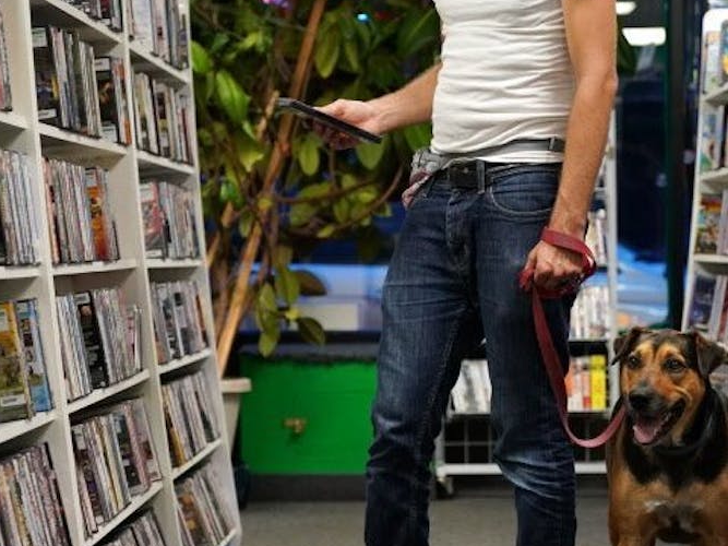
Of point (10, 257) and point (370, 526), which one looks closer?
point (10, 257)

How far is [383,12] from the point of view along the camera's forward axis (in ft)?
16.5

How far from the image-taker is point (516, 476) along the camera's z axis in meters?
2.51

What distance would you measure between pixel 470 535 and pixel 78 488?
2160mm

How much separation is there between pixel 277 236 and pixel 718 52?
6.05ft

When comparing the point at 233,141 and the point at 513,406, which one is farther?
the point at 233,141

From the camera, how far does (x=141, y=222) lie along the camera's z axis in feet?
10.1

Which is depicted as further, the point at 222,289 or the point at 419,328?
the point at 222,289

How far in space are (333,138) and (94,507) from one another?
96 centimetres

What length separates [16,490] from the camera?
2143 mm

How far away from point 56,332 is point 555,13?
3.74 ft

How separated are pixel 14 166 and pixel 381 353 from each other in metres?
0.84

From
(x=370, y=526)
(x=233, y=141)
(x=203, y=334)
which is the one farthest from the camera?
(x=233, y=141)

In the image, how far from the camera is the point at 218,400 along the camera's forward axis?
3848mm

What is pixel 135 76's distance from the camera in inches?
126

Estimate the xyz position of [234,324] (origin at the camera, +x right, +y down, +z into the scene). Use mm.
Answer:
(-502, 200, 4824)

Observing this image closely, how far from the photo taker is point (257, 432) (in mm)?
5066

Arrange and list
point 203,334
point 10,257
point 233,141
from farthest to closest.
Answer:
point 233,141 → point 203,334 → point 10,257

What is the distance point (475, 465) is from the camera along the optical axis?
16.4 feet

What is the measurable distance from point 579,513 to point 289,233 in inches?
62.8

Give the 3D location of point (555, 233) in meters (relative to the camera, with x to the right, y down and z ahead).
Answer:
(0.36, -0.07, 2.32)

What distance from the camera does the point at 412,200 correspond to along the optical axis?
8.64ft

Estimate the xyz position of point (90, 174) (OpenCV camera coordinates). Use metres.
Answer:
(-0.61, -0.22, 2.79)
